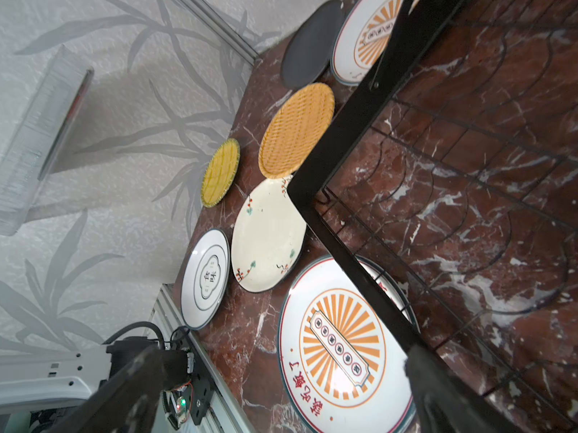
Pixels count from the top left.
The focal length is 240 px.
In the actual world, the spot at (229, 13) is how far from the spot at (86, 405)?
a: 22.6 centimeters b: 11.7 centimeters c: 43.6 centimeters d: 84.4 centimeters
d
Work out how far the spot at (279, 407) is from the camera's viewpoint.
a: 53.0 centimeters b: 89.1 centimeters c: 31.5 centimeters d: 149.8 centimeters
c
Is the camera more than 52 centimeters away from the spot at (478, 39)?
a: No b: Yes
a
Pick the farther one: the spot at (232, 277) or the spot at (229, 13).
a: the spot at (229, 13) b: the spot at (232, 277)
a
Tell me the distance from the viewpoint to the spot at (86, 405).
a: 6.5 centimeters b: 11.6 centimeters c: 3.6 centimeters
a
What's farther from the viewpoint: the spot at (167, 326) or the spot at (56, 366)?
a: the spot at (167, 326) b: the spot at (56, 366)
a
So how far is the spot at (167, 326) from the spot at (232, 277)?
a: 61.7 centimeters b: 42.3 centimeters c: 89.8 centimeters d: 29.1 centimeters
d
